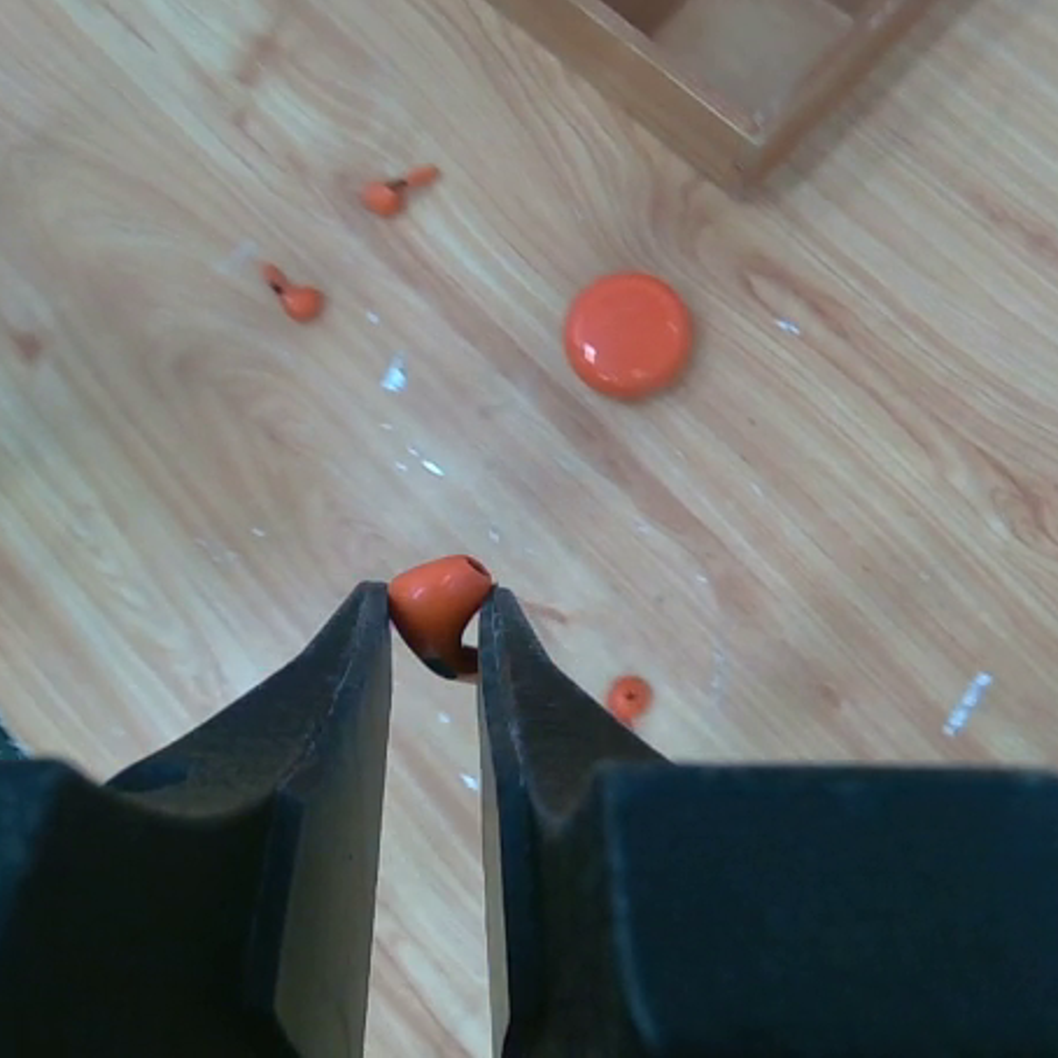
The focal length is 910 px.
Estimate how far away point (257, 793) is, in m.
0.069
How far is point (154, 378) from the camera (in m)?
0.399
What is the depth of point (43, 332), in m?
0.411
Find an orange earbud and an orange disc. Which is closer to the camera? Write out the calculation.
Orange earbud: at (439, 597), depth ≈ 13.4 cm
Orange disc: at (630, 334), depth ≈ 34.8 cm
Compare the depths: 13.4 < 34.8
Closer: orange earbud
